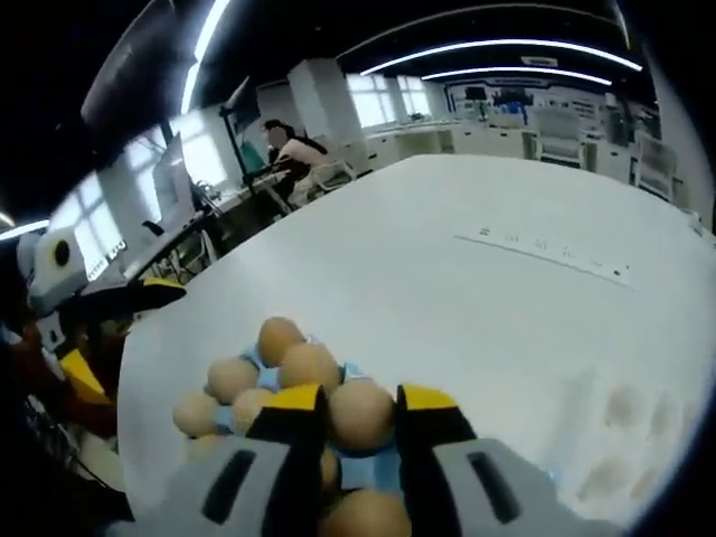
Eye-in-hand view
How far is the egg tray @ (364, 465) from where the picture was taken?
1) 30 mm
2) 17 mm
3) 52 mm
4) 89 mm
4
What's the depth of the brown egg @ (360, 417) in this frame?
1) 18 mm
2) 95 mm
3) 55 mm
4) 32 mm
2
What's the depth to the table @ (471, 290)?
1) 308 mm
2) 215 mm
3) 634 mm
4) 442 mm
2
Distance of the point at (433, 85) from the lens?
1) 4460 mm
2) 6696 mm
1
Using depth, how far is the point at (393, 84) from the brown egg @ (360, 417)?
1) 3496 mm
2) 6662 mm
3) 12693 mm
4) 24186 mm
2
Estimate the real-world distance between the table @ (471, 290) and the egg tray @ (364, 465).
1) 184 mm
2) 113 mm
1
What's the depth to the point at (358, 430)?
1) 92 mm
2) 53 mm
1
From the camera's point of view, is the point at (410, 313) more than 100 mm away?
1) No
2) Yes
2
